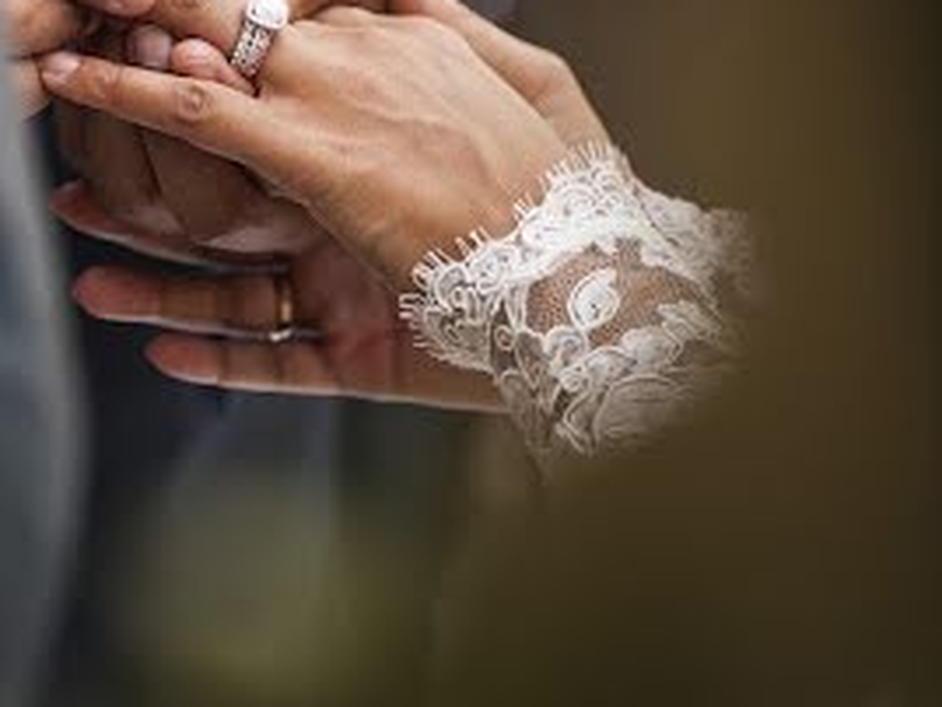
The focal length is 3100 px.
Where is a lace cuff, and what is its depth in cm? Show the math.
Pixel: (590, 306)
Endpoints: (421, 344), (751, 271)
Size in the image = √((751 − 421)² + (344 − 271)²) = 338 px
Physical size ≈ 10.5 cm
Distance from the camera = focal length × physical size / size in the image = 3100 × 10.5 / 338 = 96.3 cm
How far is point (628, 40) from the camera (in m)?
1.078
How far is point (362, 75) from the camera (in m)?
0.966
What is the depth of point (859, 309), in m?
0.873
